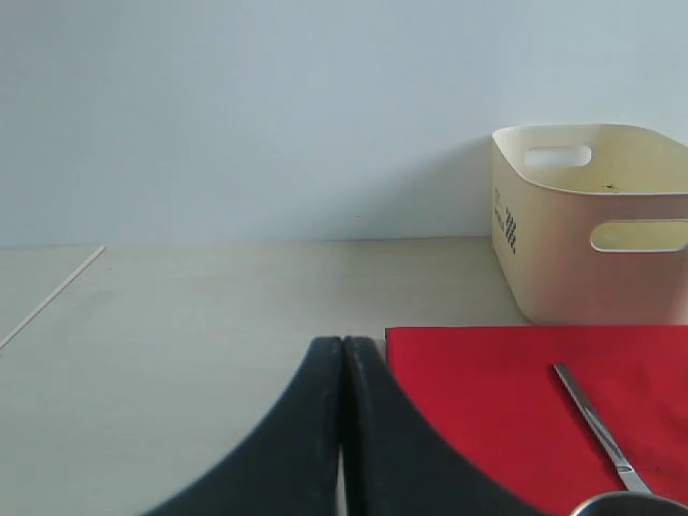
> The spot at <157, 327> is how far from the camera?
54.0 centimetres
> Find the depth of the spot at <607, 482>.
33.2 centimetres
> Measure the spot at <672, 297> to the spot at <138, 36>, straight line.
61.8 centimetres
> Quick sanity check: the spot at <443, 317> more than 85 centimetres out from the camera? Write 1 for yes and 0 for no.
0
